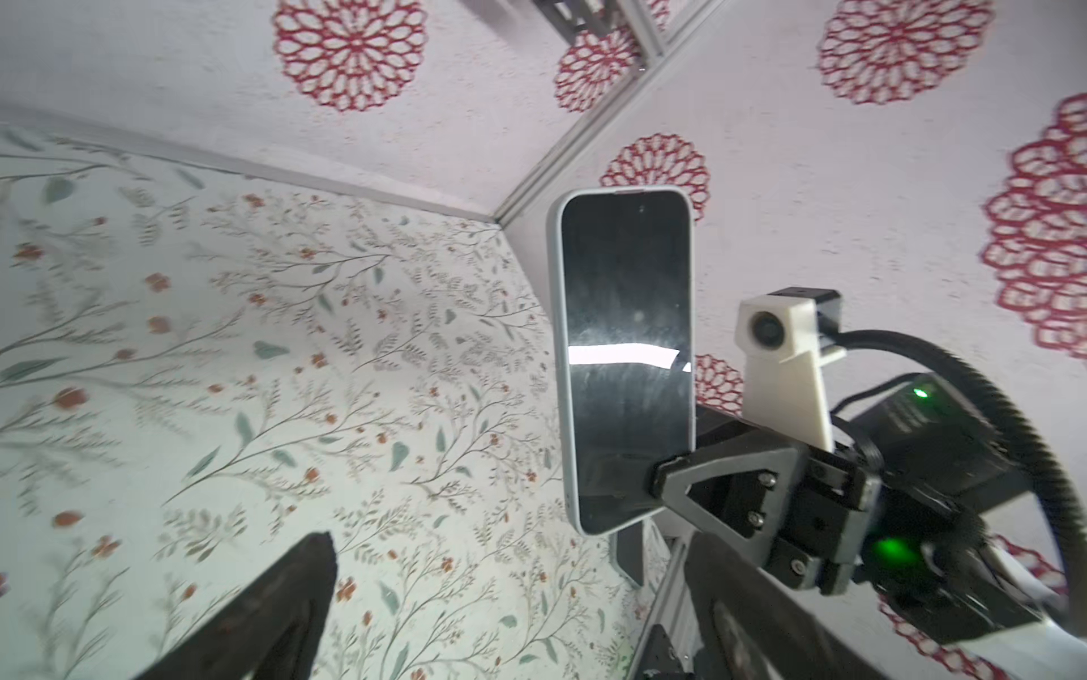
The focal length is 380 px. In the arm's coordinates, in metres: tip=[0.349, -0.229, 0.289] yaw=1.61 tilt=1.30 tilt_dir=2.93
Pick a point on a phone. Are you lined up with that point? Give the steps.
Phone: at (620, 256)
Spot straight below the gripper: (213, 656)
Error right in the picture ≈ 0.034 m
Error up in the picture ≈ 0.110 m
Picture right, in the arm's axes = (cos(yaw), sin(yaw)) = (cos(1.61), sin(1.61)) = (-0.039, 0.999)
Picture up, in the arm's axes = (-sin(yaw), cos(yaw)) = (-0.999, -0.039)
Move = error right × picture right + error up × picture up = 0.034 × (-0.039, 0.999) + 0.110 × (-0.999, -0.039) = (-0.111, 0.030) m
Target = tip + move = (0.349, -0.229) + (-0.111, 0.030) = (0.238, -0.199) m
Distance to move = √((-0.111)² + 0.030²) = 0.115 m
Lined up (within 0.02 m)? 0.115 ≥ 0.02, so no
